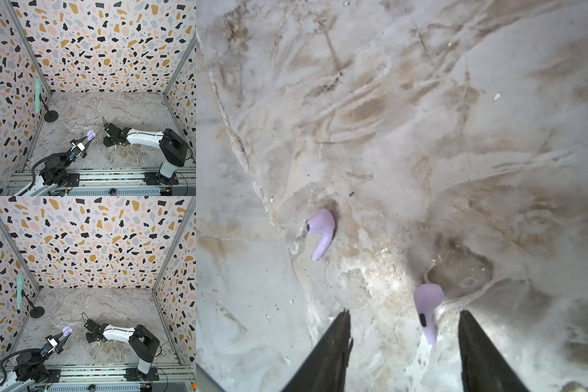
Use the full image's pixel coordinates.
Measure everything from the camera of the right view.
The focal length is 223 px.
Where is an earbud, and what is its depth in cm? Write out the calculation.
Pixel: (426, 310)
Opposite edges: (422, 330), (431, 283)
Span in the image = sqrt((431 - 422)**2 + (330 - 283)**2) = 48 px
Actual span ~ 2.6 cm
Depth = focal length * actual span / span in the image = 223 * 2.6 / 48 = 12.1 cm
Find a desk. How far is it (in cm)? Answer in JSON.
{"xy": [504, 103], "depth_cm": 11.2}
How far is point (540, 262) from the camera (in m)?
0.111
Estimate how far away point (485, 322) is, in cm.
12.0
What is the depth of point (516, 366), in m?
0.117
